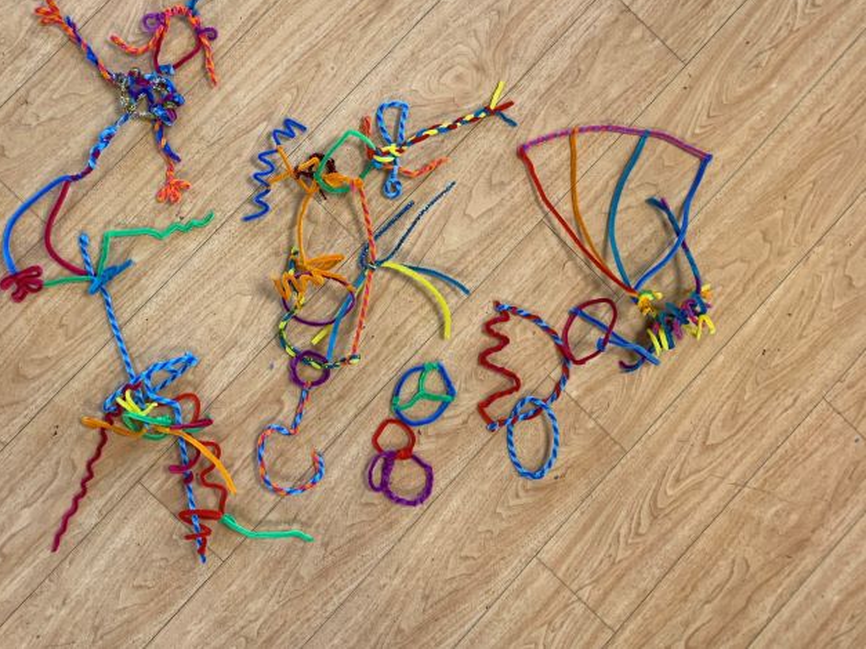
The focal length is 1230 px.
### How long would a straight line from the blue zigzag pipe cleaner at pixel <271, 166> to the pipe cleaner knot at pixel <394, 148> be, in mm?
171 millimeters

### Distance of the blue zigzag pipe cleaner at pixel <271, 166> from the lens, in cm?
170.0 centimeters

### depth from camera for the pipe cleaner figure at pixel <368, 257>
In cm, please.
170.4 centimeters

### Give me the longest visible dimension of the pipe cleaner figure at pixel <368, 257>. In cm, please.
56.3 centimeters

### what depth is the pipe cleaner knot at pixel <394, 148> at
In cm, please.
168.9 centimeters

